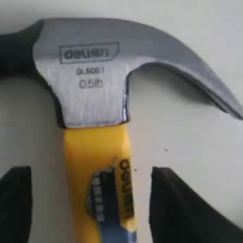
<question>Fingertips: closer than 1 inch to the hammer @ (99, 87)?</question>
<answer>No.</answer>
